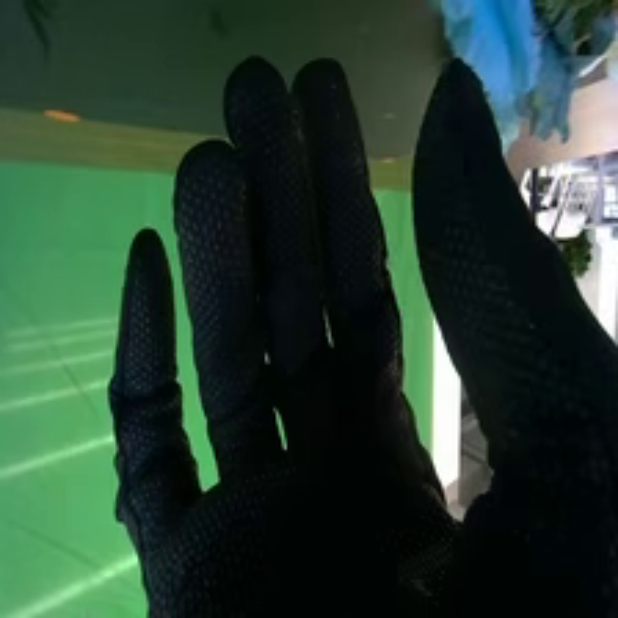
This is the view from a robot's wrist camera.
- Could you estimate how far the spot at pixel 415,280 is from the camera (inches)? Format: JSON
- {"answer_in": 44.2}
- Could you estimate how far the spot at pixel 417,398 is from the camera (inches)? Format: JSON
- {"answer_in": 46.2}
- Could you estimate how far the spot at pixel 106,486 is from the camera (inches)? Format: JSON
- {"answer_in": 25.5}
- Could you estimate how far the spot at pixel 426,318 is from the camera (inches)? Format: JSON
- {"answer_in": 46.5}
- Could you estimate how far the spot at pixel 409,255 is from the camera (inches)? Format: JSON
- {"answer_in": 43.1}
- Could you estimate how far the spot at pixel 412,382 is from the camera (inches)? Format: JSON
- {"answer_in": 45.2}
